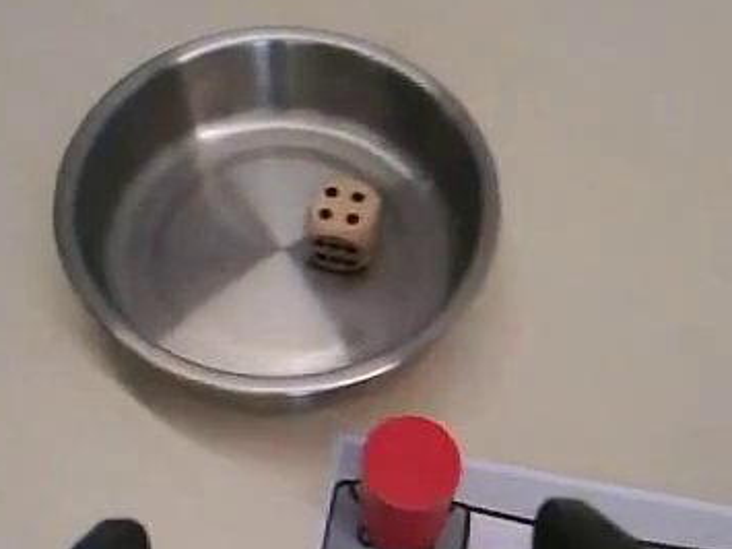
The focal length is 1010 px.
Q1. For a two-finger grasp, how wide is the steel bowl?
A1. about 18 cm

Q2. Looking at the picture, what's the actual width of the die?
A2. about 3 cm

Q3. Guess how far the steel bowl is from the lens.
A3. about 46 cm

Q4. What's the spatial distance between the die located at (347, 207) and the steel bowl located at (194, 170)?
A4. about 8 cm

